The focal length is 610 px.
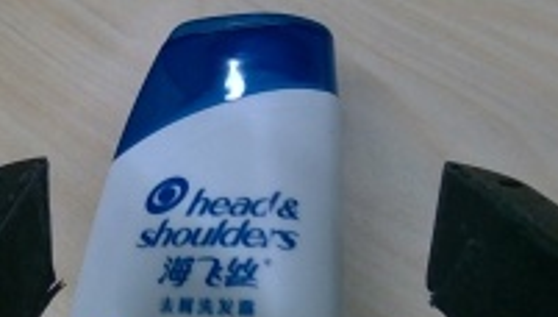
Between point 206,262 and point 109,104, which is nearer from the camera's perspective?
point 206,262

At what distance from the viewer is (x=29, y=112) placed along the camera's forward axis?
0.561ft

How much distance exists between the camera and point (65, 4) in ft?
0.611

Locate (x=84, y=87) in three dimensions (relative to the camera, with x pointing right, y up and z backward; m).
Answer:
(-0.058, 0.021, -0.174)

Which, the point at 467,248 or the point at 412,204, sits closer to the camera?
the point at 467,248

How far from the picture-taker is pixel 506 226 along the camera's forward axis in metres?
0.086

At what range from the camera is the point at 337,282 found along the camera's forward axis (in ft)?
0.411

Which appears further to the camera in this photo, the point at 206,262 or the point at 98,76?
the point at 98,76

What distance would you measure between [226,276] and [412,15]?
10.5cm

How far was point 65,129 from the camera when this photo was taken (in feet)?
0.554

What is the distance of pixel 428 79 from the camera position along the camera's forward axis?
176 millimetres

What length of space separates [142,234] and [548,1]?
0.445 feet

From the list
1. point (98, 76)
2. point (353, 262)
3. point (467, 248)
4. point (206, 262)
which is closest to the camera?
point (467, 248)

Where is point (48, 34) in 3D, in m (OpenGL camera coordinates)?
(-0.073, 0.039, -0.182)

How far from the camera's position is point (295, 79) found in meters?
0.138

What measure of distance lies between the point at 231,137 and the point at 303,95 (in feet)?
0.064

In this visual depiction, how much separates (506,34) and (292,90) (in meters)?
0.077

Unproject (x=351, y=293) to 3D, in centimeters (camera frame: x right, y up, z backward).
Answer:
(1.7, -3.3, -15.3)

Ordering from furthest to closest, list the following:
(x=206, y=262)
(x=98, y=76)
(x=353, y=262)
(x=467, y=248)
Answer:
1. (x=98, y=76)
2. (x=353, y=262)
3. (x=206, y=262)
4. (x=467, y=248)

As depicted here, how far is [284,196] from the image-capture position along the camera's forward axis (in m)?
0.125

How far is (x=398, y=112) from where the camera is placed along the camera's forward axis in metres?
0.172

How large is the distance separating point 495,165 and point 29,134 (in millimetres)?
128

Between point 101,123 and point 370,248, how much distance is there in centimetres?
8.2
